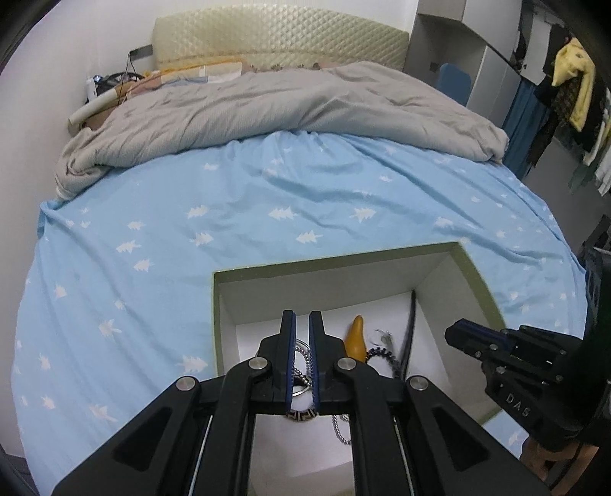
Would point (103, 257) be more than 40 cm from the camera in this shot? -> No
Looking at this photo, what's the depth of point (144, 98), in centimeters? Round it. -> I'd say 60 cm.
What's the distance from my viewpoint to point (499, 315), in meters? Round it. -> I'd say 0.16 m.
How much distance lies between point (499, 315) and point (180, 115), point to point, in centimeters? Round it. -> My estimate is 71 cm.
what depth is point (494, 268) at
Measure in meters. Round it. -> Maybe 0.34 m.
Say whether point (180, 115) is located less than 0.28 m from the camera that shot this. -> No
